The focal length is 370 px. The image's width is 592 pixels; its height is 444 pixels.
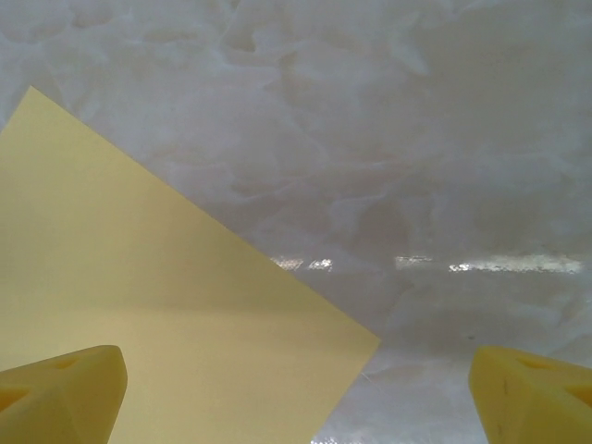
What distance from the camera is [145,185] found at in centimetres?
15.1

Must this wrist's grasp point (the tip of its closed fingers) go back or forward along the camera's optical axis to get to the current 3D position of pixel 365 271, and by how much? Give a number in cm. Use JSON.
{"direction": "forward", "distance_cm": 4.4}

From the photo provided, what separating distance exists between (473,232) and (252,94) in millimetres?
100

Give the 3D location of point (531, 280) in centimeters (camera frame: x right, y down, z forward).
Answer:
(8.4, 2.0, 12.9)

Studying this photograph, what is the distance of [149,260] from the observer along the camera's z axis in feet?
0.49

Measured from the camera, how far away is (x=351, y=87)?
0.14 metres

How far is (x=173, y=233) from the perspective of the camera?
14.9 cm

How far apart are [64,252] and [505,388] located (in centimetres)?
16.6

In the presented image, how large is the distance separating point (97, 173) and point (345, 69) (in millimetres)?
112

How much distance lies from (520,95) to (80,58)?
181 mm

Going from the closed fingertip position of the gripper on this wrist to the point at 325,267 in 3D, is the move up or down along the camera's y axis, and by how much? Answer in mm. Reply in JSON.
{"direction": "up", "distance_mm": 19}

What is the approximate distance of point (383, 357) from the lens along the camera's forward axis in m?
0.13

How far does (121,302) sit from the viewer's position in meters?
0.15

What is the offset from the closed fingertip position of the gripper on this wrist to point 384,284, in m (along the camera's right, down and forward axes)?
(0.032, -0.013, 0.043)

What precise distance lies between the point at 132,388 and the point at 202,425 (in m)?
0.03

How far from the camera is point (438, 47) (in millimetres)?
138

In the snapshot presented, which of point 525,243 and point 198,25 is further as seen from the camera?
point 198,25

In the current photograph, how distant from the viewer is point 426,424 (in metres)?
0.13

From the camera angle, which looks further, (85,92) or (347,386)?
(85,92)

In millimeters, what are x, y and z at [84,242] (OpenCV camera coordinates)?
(-90, 7, 154)

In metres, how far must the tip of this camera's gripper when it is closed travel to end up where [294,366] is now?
0.05

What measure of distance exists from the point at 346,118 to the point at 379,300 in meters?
0.07

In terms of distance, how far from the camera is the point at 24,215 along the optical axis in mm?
159

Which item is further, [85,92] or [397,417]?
[85,92]

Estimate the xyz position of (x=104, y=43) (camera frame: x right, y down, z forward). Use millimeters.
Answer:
(-84, -80, 157)
